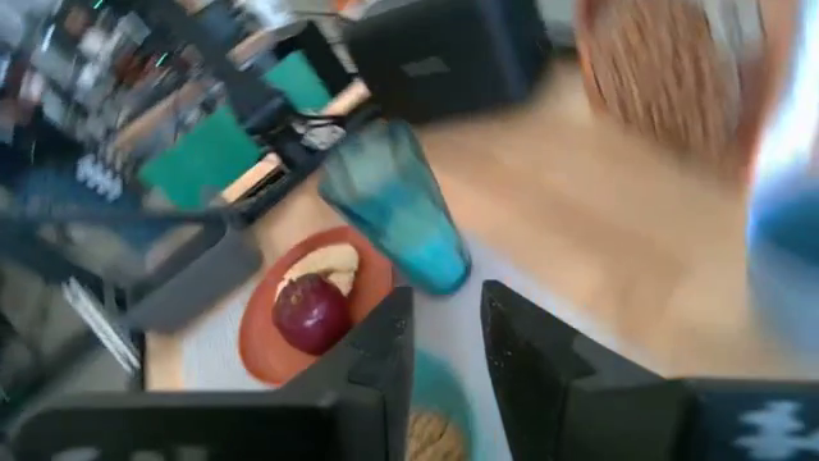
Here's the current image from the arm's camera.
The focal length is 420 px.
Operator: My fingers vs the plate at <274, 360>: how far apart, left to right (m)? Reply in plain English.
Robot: Probably 0.154 m left.
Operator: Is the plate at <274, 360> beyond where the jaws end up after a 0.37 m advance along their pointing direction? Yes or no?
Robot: No
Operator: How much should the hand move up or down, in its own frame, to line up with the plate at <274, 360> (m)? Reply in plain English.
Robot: The gripper should go 0.229 m down.
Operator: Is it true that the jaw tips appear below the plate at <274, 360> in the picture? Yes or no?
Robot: No.
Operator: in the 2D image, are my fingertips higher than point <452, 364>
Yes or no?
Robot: Yes.
